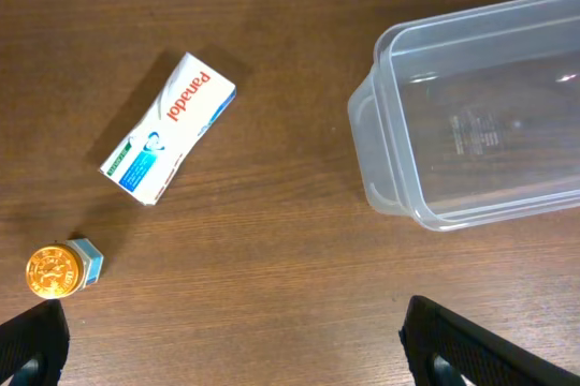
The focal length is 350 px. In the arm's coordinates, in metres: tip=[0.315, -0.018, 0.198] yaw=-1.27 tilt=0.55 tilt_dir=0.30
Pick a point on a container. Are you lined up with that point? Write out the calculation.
Container: pixel (465, 103)
Where the gripper would land: (236, 254)
Offset right in the image ≈ 0.206 m
Offset up in the image ≈ 0.138 m
Image right, in the arm's axes = (cos(yaw), sin(yaw)) = (cos(-1.27), sin(-1.27)) = (0.296, -0.955)
Image up, in the arm's axes = (-sin(yaw), cos(yaw)) = (0.955, 0.296)
Move = offset right × image right + offset up × image up = 0.206 × (0.296, -0.955) + 0.138 × (0.955, 0.296) = (0.193, -0.156) m
New position = tip + move = (0.315, -0.018) + (0.193, -0.156) = (0.508, -0.174) m
Distance to move = √(0.193² + (-0.156)²) = 0.248 m
Lined up (within 0.02 m)? 0.248 ≥ 0.02, so no
